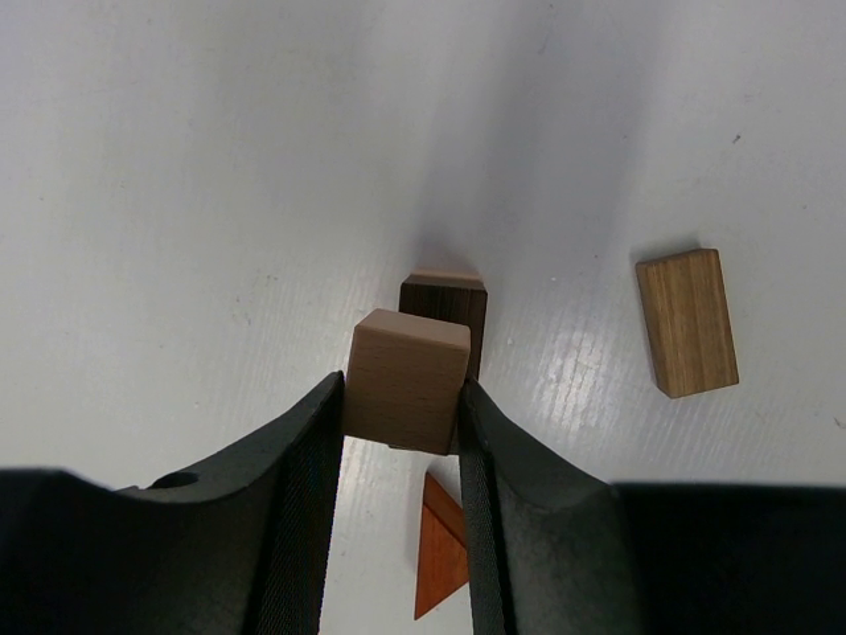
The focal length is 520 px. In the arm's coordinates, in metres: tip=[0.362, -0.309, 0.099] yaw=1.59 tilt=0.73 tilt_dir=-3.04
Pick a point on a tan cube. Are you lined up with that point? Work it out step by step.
Tan cube: pixel (406, 371)
Spot straight below the gripper: (400, 382)
Gap right in the image ≈ 0.003 m
Gap up in the image ≈ 0.006 m
Image right, in the arm's axes = (cos(yaw), sin(yaw)) = (cos(1.59), sin(1.59)) = (-0.019, 1.000)
Image up, in the arm's axes = (-sin(yaw), cos(yaw)) = (-1.000, -0.019)
Move = gap right × image right + gap up × image up = 0.003 × (-0.019, 1.000) + 0.006 × (-1.000, -0.019) = (-0.006, 0.003) m
Target = tip + move = (0.362, -0.309) + (-0.006, 0.003) = (0.356, -0.306) m
Length of the move = √((-0.006)² + 0.003²) = 0.007 m
Lined up (within 0.02 m)? 0.007 < 0.02, so yes
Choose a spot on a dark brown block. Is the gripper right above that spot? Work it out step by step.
Dark brown block: pixel (682, 294)
Spot straight below the gripper: (400, 382)
Gap right in the image ≈ 0.108 m
Gap up in the image ≈ 0.019 m
Image right, in the arm's axes = (cos(yaw), sin(yaw)) = (cos(1.59), sin(1.59)) = (-0.019, 1.000)
Image up, in the arm's axes = (-sin(yaw), cos(yaw)) = (-1.000, -0.019)
Move = gap right × image right + gap up × image up = 0.108 × (-0.019, 1.000) + 0.019 × (-1.000, -0.019) = (-0.021, 0.108) m
Target = tip + move = (0.362, -0.309) + (-0.021, 0.108) = (0.341, -0.201) m
Length of the move = √((-0.021)² + 0.108²) = 0.110 m
Lined up (within 0.02 m)? 0.110 ≥ 0.02, so no
